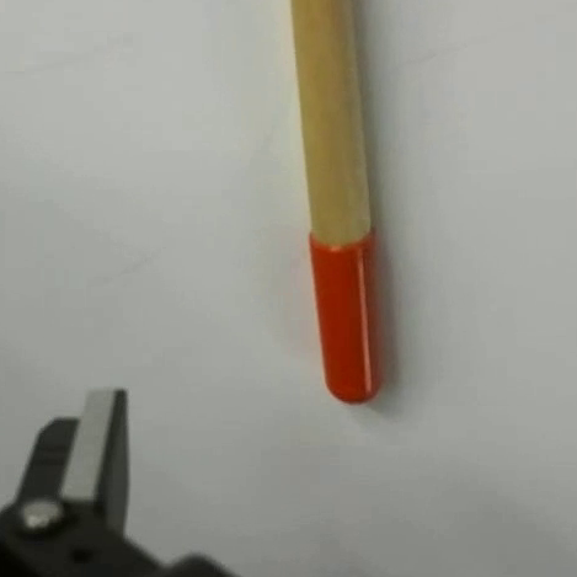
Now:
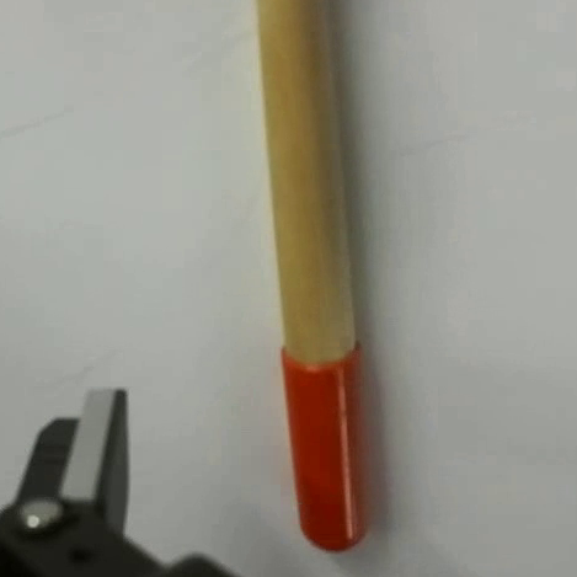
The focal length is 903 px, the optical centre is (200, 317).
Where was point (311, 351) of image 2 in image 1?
[334, 233]
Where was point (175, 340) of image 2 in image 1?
[217, 230]
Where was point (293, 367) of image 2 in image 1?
[318, 248]
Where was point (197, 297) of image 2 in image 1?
[236, 193]
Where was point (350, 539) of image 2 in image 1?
[367, 394]
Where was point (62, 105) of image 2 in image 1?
[120, 33]
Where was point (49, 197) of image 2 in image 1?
[110, 112]
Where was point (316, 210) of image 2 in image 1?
[338, 115]
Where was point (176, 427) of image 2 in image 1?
[219, 305]
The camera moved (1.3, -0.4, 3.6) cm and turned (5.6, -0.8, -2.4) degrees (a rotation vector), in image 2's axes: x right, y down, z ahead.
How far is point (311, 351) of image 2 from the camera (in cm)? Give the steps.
In image 1: (334, 233)
Lens distortion: small
Without the rotation = (334, 233) rotated by (-5.6, 0.8, 2.4) degrees = (348, 327)
Shift in x = 348 - 311 = 37 px
Pixels from centre = 348 - 200 = 148 px
Depth = (focal length * move right - pixels from centre * move ahead) / shift = (903 * 1.3 - 148 * 3.6) / 37 = (1173.9 - 532.8) / 37 = 641.1 / 37 = 17.3 cm
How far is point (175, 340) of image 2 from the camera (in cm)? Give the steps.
In image 1: (217, 230)
Lens distortion: small
Without the rotation = (217, 230) rotated by (-5.6, 0.8, 2.4) degrees = (231, 320)
Shift in x = 231 - 175 = 56 px
Pixels from centre = 231 - 200 = 31 px
Depth = (focal length * move right - pixels from centre * move ahead) / shift = (903 * 1.3 - 31 * 3.6) / 56 = (1173.9 - 111.6) / 56 = 1062.3 / 56 = 19.0 cm
